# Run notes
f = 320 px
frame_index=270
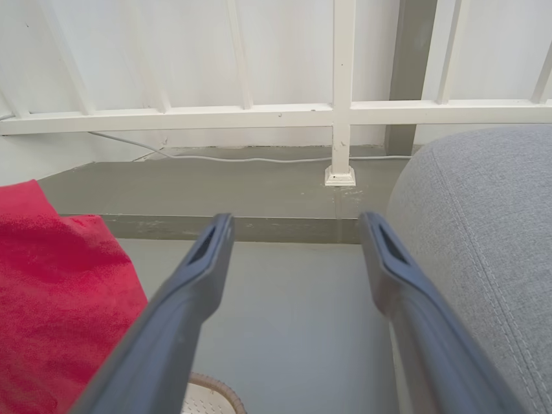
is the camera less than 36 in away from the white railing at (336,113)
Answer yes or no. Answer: yes
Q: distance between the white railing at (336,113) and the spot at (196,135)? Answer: My estimate is 19.7 in.
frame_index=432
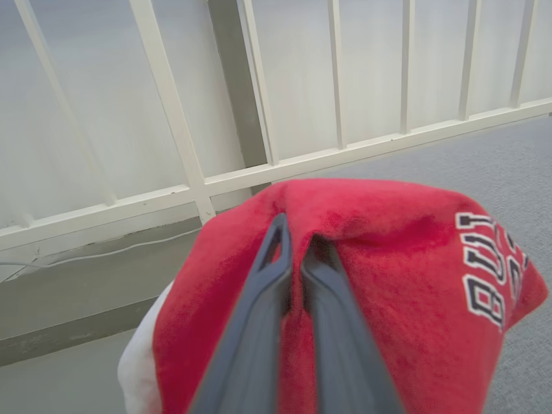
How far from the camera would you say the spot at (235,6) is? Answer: Its depth is about 29.9 in.
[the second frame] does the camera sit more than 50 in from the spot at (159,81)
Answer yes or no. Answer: no
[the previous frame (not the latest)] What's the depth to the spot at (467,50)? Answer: Roughly 28.7 in.
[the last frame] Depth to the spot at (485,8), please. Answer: The depth is 32.6 in.
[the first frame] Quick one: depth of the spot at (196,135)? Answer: I'd estimate 38.6 in.
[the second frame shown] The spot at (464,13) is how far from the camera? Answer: Around 34.8 in.
